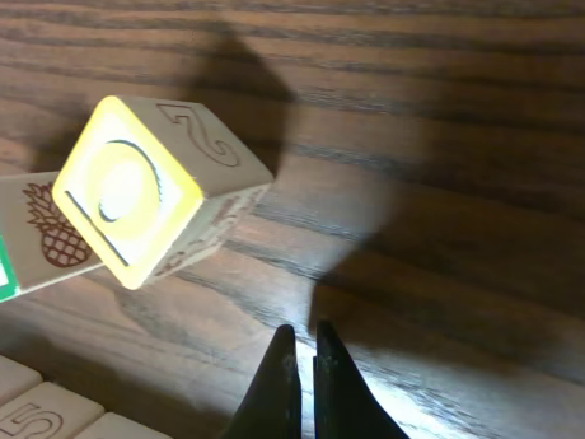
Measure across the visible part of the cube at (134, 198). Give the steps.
Real size ≈ 4.0 cm
Endpoints: (90, 243), (216, 117)
Size in pixels = √((216 - 90)² + (243 - 117)²) = 178 px
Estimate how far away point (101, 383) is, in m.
0.139
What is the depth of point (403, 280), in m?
0.093
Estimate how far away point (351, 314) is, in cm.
9.9
